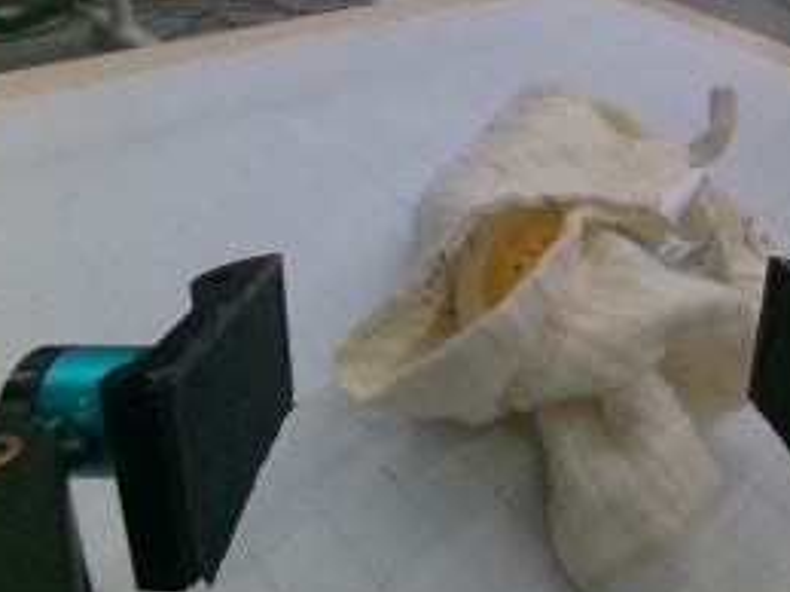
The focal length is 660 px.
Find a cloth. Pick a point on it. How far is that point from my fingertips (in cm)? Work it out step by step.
Where the fingertips would meet: at (514, 309), depth ≈ 11.4 cm
Cloth: at (541, 321), depth ≈ 16.1 cm
Forward = object depth - fingertip depth = 16.1 - 11.4 = 4.7 cm
Right of the fingertips ≈ 1.1 cm
Down from the fingertips ≈ 0.6 cm
Total distance = √(forward² + right² + down²) = √(4.7² + 1.1² + 0.6²) = 4.9 cm
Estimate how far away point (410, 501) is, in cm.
17.4
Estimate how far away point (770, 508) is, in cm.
18.4
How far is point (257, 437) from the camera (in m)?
0.09
